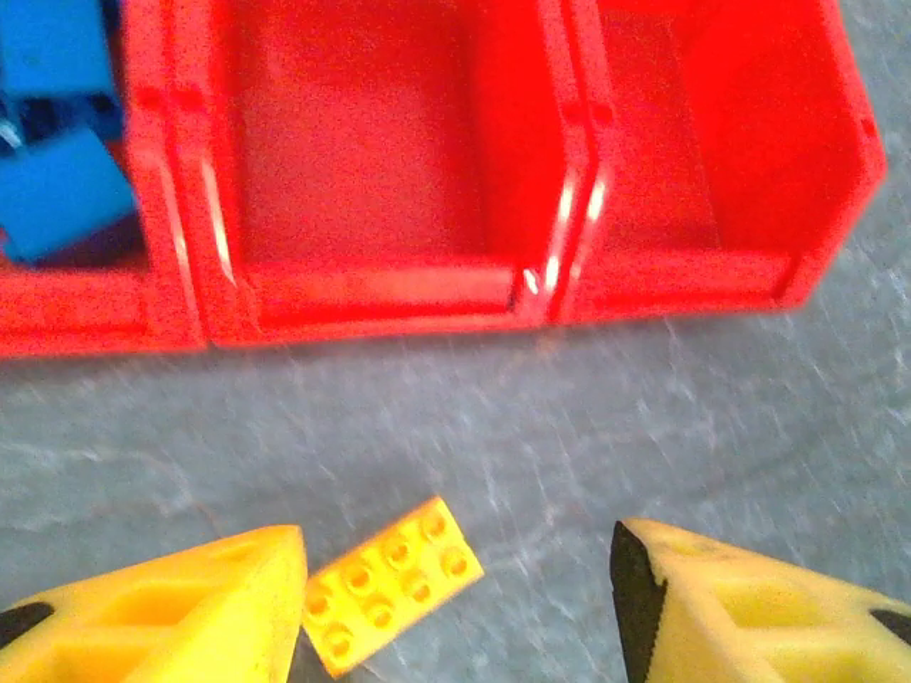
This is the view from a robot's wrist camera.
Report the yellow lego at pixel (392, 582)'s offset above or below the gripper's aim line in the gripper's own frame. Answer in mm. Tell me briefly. You'd move 92 mm down.
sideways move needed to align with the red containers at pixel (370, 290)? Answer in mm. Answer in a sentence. The sideways correction needed to align the end effector with the red containers at pixel (370, 290) is 29 mm left.
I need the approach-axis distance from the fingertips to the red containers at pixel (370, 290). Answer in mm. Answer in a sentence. Only counting the approach direction, the red containers at pixel (370, 290) are forward of the fingertip plane by 107 mm.
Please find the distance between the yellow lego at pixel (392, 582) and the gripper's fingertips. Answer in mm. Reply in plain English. Distance from the fingertips to the yellow lego at pixel (392, 582): 119 mm.
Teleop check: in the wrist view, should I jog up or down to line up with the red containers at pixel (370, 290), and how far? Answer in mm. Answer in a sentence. In the gripper frame, the vertical correction needed to align with the red containers at pixel (370, 290) is 6 mm up.
